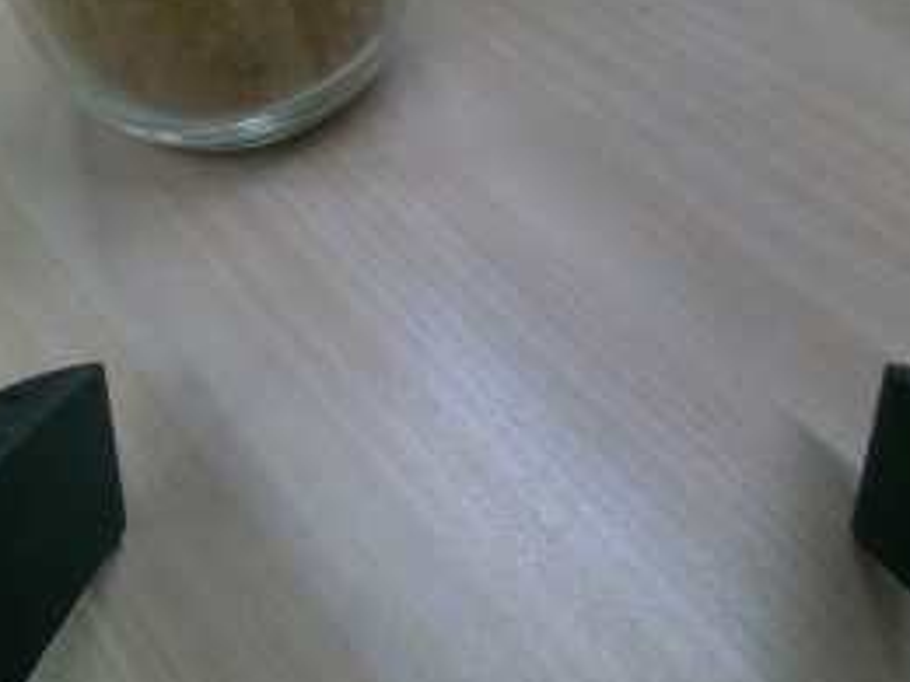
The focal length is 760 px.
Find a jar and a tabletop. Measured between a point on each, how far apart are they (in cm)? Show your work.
Jar: pixel (204, 29), depth: about 14.5 cm
Tabletop: pixel (589, 379), depth: about 14.6 cm
Difference across the image: about 10.0 cm
Depth difference = 14.6 - 14.5 = 0.1 cm
Distance = sqrt(difference across the image^2 + depth difference^2) = sqrt(10.0^2 + 0.1^2) = 10.0 cm
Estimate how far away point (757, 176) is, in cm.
16.8
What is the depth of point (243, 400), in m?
0.146
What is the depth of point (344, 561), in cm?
13.1
